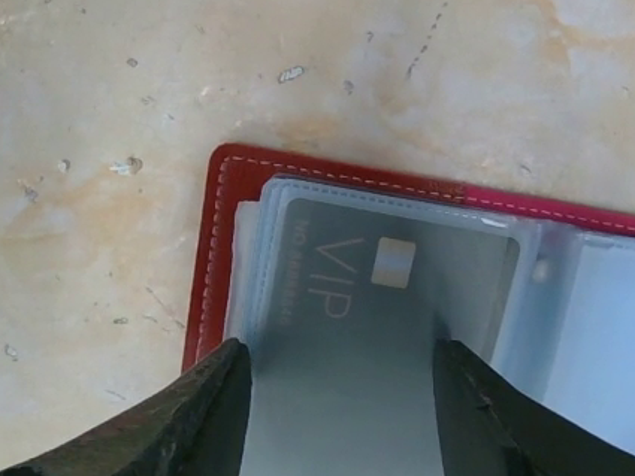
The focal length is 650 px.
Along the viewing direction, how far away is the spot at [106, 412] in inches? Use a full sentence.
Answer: Relative to the camera, the spot at [106, 412] sits at a depth of 6.5 inches.
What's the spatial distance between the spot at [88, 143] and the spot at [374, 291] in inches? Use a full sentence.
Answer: Measured in 3D, the distance from the spot at [88, 143] to the spot at [374, 291] is 2.9 inches.
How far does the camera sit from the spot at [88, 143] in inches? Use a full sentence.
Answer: Looking through the camera, the spot at [88, 143] is about 5.9 inches away.
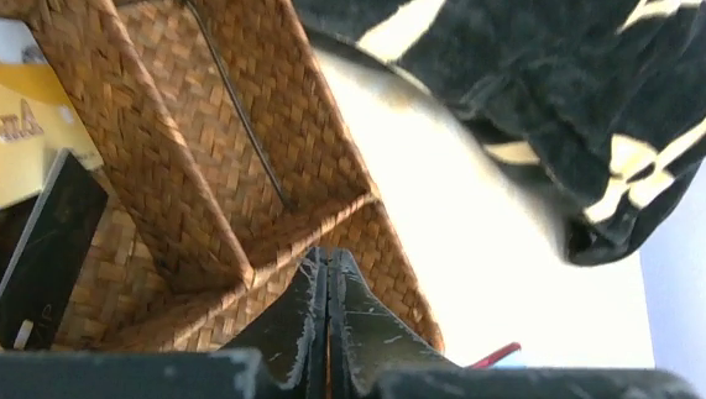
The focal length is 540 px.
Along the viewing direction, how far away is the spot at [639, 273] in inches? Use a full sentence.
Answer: Relative to the camera, the spot at [639, 273] sits at a depth of 30.2 inches.
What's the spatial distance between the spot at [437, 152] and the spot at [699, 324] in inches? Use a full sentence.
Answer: Measured in 3D, the distance from the spot at [437, 152] to the spot at [699, 324] is 22.9 inches.
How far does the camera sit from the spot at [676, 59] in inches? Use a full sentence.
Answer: Looking through the camera, the spot at [676, 59] is about 16.5 inches away.
